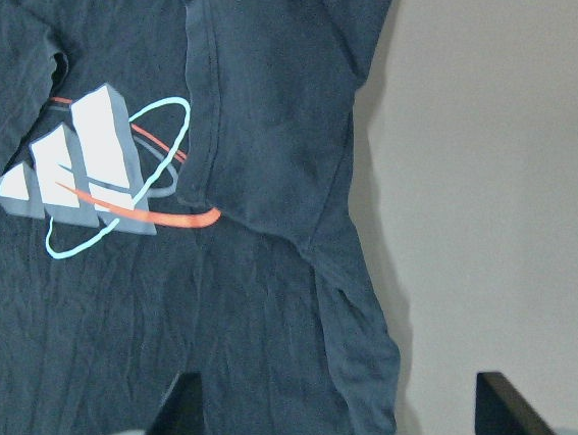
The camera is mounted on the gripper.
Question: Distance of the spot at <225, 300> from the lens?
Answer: 32.3 centimetres

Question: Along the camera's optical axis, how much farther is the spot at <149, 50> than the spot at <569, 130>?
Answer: 9.8 centimetres

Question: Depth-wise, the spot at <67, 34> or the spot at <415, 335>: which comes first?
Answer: the spot at <415, 335>

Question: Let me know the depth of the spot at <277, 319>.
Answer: 31.2 centimetres

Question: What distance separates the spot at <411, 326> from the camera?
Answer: 28.4 centimetres

